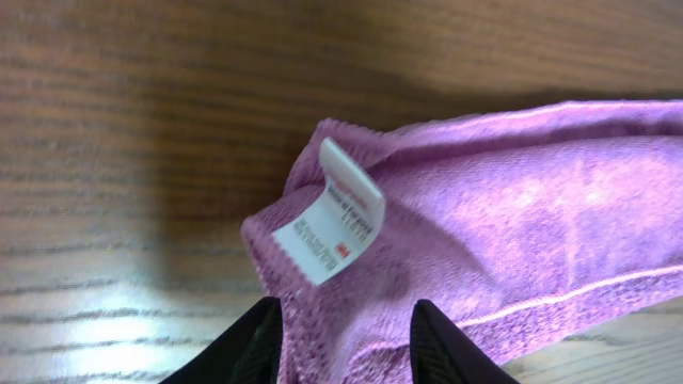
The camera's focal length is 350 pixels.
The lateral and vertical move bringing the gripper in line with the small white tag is 0.002 m to the left and 0.023 m up.
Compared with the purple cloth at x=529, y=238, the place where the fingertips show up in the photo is lower.
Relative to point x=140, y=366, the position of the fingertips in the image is higher.
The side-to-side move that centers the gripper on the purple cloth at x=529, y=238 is 0.083 m to the right.
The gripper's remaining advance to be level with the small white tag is 0.007 m.
